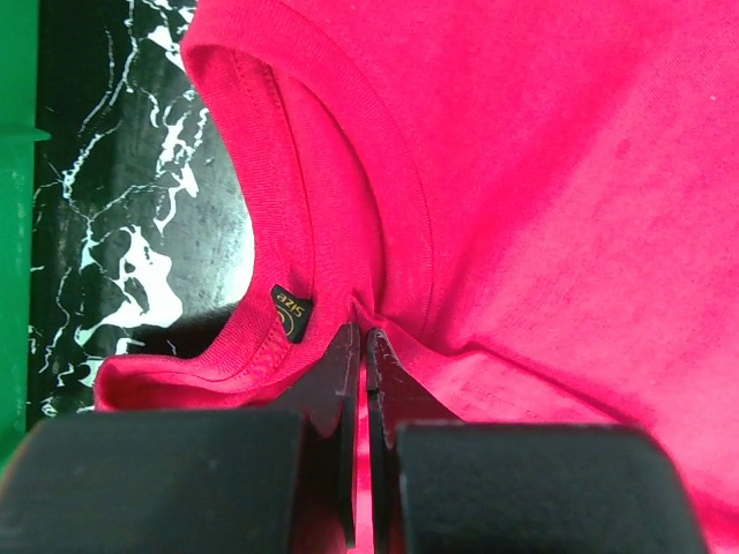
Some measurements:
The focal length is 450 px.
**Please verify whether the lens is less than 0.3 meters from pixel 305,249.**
yes

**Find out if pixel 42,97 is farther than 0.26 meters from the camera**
no

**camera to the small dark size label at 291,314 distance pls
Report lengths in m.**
approx. 0.159 meters

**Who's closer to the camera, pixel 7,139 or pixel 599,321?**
pixel 7,139

